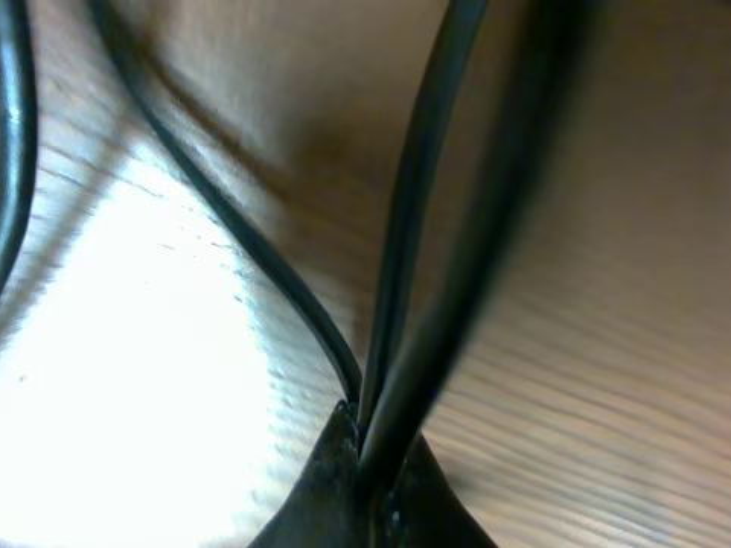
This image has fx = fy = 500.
Q1. What's the depth to point (46, 445) in centimetres? No need to be exact. Tell me briefly.
A1. Around 11cm.

Q2. How far does the camera sit from point (183, 375) in centimetres? No need to be exact. Tell me briefly.
A2. Around 11cm.

Q3. What's the as-the-crow-flies distance from point (658, 140) to point (204, 404) in centimetres? No need to be exact. Tell me briefly.
A3. Roughly 11cm.

Q4. Is point (229, 25) or point (282, 410) the nearer one? Tell me briefly.
A4. That's point (229, 25).

Q5. Of point (204, 404) and point (174, 146), which lies nearer to the camera? Tell me briefly.
A5. The closer one is point (174, 146).

Q6. depth of point (658, 140)
I need it in centimetres. No need to be exact. Tell me briefly.
A6. I'd estimate 10cm.

Q7. How much distance lies between point (46, 445) and point (229, 25), point to point in centimetres? No need to be exact. Tell me briefly.
A7. I'd say 10cm.

